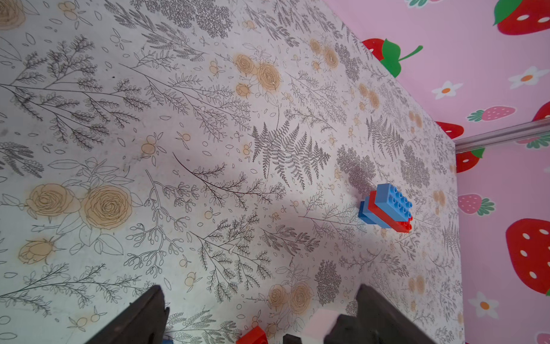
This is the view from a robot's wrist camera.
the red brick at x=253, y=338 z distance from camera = 22 centimeters
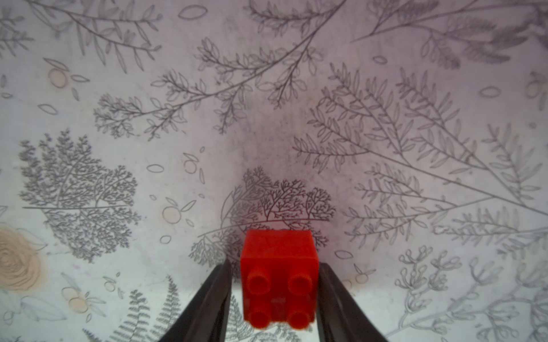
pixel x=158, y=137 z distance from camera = 9 centimeters
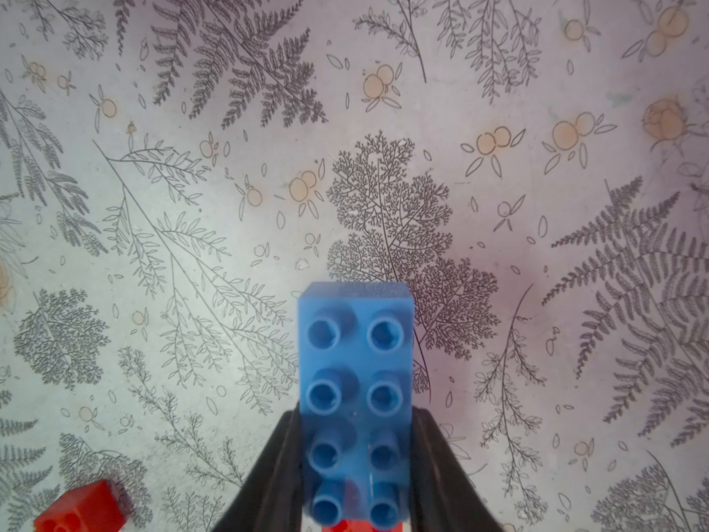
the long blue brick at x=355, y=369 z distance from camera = 9 centimeters
